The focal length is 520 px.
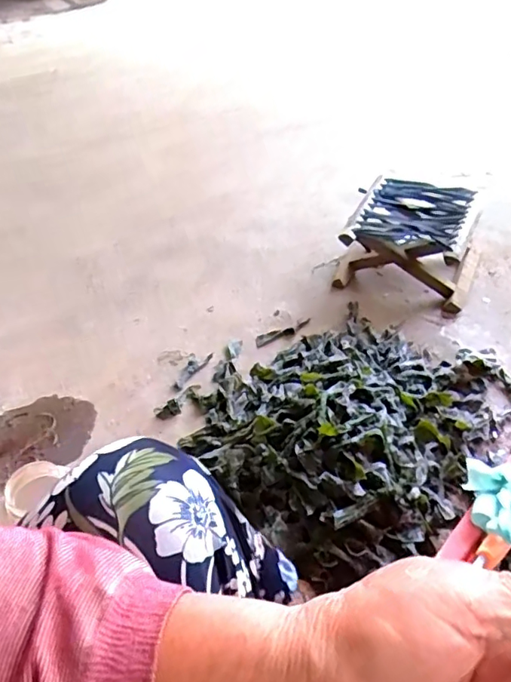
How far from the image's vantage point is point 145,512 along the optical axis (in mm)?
262

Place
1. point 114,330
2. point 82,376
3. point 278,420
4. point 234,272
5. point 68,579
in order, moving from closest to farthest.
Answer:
point 68,579, point 278,420, point 82,376, point 114,330, point 234,272

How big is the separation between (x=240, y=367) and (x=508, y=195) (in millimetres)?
879

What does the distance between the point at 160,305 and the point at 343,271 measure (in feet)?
1.28

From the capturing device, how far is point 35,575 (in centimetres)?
20.6

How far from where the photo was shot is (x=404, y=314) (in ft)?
3.33

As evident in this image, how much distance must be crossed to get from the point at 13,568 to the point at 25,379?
907 millimetres

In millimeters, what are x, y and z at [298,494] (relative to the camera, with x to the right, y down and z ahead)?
(54, 194, 658)

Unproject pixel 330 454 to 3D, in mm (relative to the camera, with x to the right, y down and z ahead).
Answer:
(96, 145, 667)

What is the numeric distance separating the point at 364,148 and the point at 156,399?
1.16 meters

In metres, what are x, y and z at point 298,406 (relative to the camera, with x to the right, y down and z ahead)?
(0.061, 0.094, 0.750)

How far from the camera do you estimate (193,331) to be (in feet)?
3.34

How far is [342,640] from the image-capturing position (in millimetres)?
175

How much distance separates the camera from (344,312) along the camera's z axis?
1.03 m

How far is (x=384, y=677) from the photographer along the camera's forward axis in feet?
0.56

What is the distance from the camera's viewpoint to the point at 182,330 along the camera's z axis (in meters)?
1.02

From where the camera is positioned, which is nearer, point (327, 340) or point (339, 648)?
point (339, 648)

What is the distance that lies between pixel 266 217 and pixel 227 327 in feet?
1.40

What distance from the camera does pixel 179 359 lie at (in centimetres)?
96.8

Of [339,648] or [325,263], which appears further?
[325,263]

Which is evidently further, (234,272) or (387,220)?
(234,272)

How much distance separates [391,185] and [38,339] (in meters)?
0.81

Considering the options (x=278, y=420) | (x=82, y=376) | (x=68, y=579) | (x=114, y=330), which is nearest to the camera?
(x=68, y=579)
